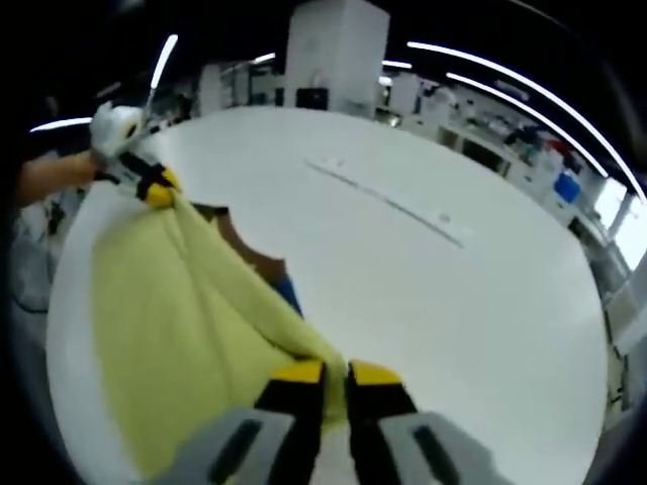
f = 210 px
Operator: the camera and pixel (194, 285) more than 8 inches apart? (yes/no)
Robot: No.
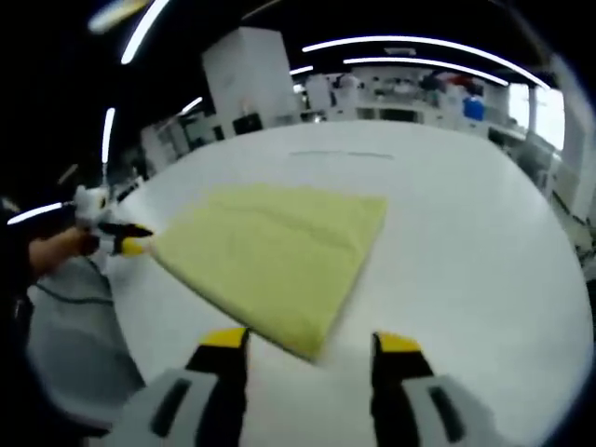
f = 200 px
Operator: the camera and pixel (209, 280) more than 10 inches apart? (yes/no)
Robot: No.
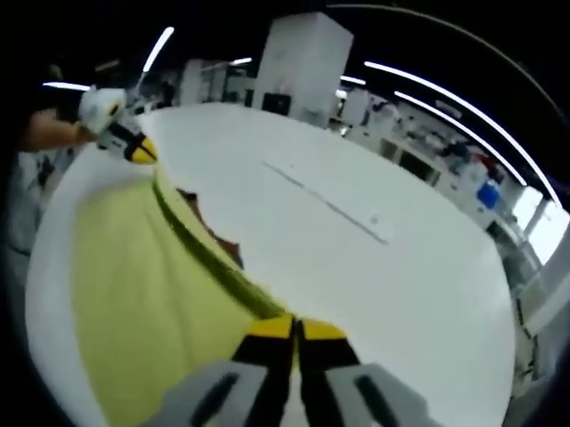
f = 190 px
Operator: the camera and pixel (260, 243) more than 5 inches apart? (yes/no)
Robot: Yes.
